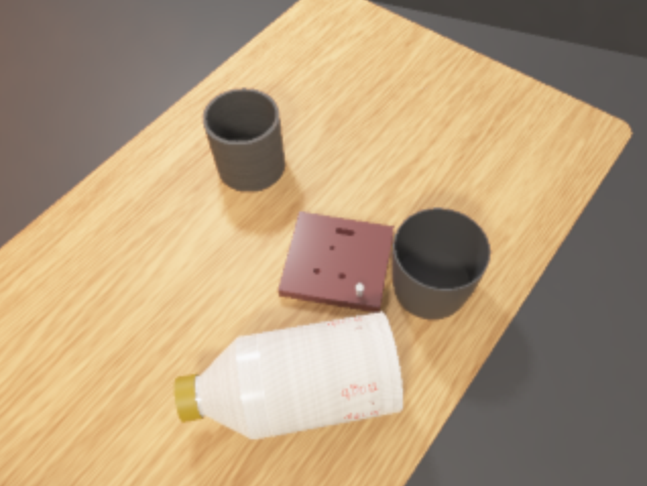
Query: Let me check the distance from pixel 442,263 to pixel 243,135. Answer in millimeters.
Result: 215 mm
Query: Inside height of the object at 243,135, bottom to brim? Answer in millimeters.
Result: 52 mm
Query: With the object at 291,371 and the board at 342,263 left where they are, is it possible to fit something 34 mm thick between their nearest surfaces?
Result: no
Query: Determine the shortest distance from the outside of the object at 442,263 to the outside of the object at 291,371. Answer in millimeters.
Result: 27 mm
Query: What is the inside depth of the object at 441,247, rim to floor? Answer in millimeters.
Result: 50 mm
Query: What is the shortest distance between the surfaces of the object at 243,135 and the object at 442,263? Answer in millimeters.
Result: 130 mm
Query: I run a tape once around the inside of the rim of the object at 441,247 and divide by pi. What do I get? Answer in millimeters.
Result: 66 mm
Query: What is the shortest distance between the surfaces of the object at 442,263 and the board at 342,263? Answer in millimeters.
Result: 5 mm
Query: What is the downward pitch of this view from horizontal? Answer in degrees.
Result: 58 degrees
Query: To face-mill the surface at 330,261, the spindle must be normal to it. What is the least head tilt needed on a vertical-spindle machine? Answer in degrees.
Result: 1 degree
